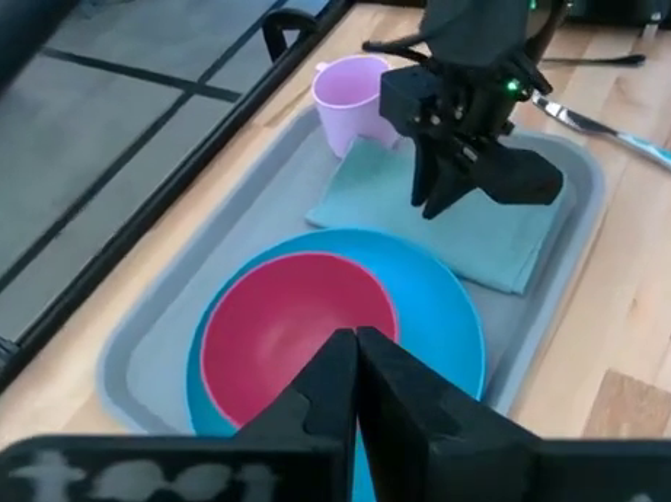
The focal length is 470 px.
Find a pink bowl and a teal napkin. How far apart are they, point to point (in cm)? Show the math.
Pink bowl: pixel (306, 296), depth ≈ 42.4 cm
Teal napkin: pixel (483, 237), depth ≈ 45.0 cm
Difference across the image ≈ 17.8 cm
Depth difference = 45.0 − 42.4 = 2.6 cm
Straight-line distance = √(difference across the image² + depth difference²) = √(17.8² + 2.6²) = 18.0 cm
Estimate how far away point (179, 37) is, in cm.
264.1
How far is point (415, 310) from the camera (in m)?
0.426
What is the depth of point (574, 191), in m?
0.458
